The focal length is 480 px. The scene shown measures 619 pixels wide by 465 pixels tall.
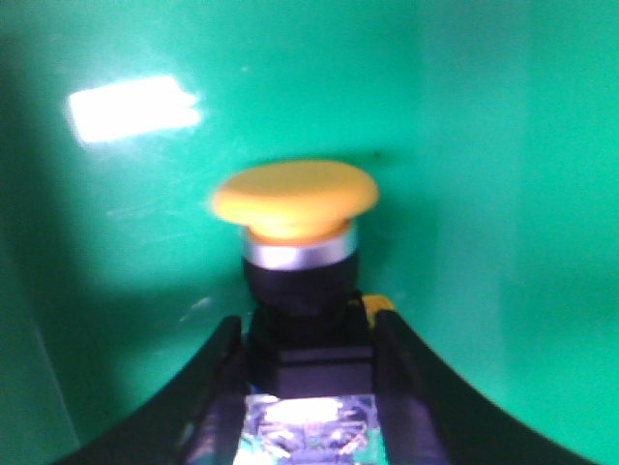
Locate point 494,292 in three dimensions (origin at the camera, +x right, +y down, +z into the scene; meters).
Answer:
(0.055, 0.021, 0.141)

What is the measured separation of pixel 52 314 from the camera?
12.5 cm

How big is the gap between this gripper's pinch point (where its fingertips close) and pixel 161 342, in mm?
46

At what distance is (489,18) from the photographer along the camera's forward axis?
0.117 meters

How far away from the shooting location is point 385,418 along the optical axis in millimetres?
97

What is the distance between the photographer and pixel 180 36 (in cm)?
10.9

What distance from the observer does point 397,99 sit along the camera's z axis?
0.393 feet

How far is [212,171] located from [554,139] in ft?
0.300

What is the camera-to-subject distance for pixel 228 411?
0.078m

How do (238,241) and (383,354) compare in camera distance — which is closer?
(383,354)

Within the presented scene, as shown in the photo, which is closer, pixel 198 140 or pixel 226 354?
pixel 226 354

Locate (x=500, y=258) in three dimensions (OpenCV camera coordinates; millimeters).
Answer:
(56, 11, 138)

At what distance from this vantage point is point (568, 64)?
0.405 feet

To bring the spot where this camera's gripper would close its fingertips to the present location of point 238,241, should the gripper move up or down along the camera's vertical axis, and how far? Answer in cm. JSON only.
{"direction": "up", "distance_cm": 2.7}

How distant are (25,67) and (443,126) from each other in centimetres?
10.0

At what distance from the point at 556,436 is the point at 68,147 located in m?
0.173

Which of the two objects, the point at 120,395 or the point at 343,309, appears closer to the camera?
the point at 343,309

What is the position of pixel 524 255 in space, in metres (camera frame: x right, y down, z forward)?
(0.063, 0.010, 0.139)

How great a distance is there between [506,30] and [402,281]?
0.229 ft

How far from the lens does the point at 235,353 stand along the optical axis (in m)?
0.097

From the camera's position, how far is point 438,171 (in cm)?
12.7

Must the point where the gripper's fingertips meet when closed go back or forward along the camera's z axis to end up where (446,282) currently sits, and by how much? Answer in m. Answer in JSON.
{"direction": "forward", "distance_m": 0.022}

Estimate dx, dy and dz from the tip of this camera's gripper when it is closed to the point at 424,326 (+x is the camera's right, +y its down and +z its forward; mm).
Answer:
(32, -1, 25)

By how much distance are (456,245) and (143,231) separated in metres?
0.085

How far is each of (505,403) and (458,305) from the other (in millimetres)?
41
